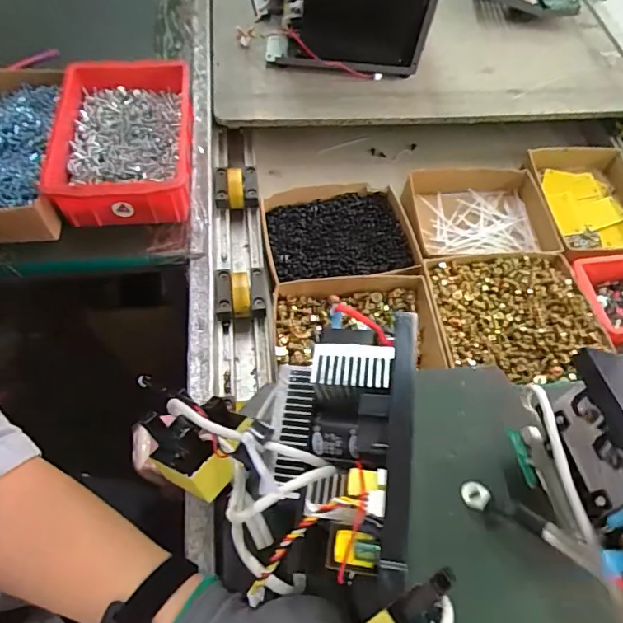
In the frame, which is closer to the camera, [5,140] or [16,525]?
[16,525]

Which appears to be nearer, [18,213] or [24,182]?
[18,213]

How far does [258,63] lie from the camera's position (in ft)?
2.220

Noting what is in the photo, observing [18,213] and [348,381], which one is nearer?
[348,381]

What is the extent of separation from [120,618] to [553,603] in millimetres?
297

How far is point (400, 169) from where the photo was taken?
69.6 centimetres

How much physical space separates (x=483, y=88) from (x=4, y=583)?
74.6 centimetres

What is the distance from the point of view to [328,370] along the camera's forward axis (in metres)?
0.289

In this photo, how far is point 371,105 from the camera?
641 mm

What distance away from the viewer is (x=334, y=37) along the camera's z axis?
0.716 meters

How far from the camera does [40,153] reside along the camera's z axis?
533mm

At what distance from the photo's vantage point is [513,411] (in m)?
0.419

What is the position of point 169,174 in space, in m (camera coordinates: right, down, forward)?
(-0.151, -0.146, 0.514)

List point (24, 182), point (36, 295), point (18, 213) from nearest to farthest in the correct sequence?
point (18, 213)
point (24, 182)
point (36, 295)

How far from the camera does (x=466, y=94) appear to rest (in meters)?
0.670

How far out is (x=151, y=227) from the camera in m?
0.514

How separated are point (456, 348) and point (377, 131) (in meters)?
0.373

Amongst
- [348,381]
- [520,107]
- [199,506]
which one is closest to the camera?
[348,381]

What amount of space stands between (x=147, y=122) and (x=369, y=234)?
0.289 metres

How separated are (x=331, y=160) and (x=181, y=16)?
1.031 ft

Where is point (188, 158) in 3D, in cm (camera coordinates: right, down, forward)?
(-14.1, -17.5, 55.3)

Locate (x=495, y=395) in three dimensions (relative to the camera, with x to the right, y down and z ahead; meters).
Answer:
(0.164, 0.074, 0.429)

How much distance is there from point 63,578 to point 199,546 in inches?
3.60
